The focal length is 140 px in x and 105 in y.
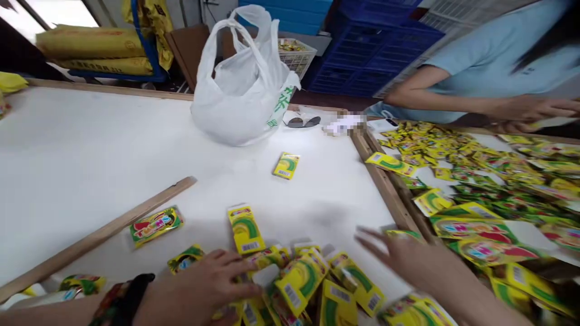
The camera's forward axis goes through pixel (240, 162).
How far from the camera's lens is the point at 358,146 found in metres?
0.530

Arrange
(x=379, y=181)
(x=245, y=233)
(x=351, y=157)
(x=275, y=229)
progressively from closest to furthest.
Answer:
(x=245, y=233), (x=275, y=229), (x=379, y=181), (x=351, y=157)

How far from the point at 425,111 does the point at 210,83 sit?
0.884 m

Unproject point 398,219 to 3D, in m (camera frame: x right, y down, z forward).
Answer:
(0.415, 0.198, 0.373)

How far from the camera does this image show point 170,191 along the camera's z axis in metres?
0.348

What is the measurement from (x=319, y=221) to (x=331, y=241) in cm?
5.7

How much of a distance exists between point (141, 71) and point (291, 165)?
1.758 metres

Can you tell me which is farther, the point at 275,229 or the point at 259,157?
the point at 259,157

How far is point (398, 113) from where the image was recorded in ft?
2.149

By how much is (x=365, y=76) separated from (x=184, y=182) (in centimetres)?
258.8

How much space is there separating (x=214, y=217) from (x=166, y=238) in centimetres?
10.8

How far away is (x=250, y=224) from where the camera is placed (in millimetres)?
321

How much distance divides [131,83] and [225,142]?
1.706 metres

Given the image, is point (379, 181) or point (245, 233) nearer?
point (245, 233)

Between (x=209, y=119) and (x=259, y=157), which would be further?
(x=259, y=157)

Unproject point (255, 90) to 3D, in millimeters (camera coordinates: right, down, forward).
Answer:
(28, -186, 275)

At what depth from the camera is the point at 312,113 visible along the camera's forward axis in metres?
0.559

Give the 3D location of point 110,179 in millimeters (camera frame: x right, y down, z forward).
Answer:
(-563, 97, 606)

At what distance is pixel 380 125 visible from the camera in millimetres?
573

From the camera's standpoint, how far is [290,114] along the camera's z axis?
0.605 meters

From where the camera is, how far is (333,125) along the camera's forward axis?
1.860 ft

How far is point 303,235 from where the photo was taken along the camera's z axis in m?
0.345

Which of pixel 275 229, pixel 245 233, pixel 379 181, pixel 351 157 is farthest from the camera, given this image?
pixel 351 157
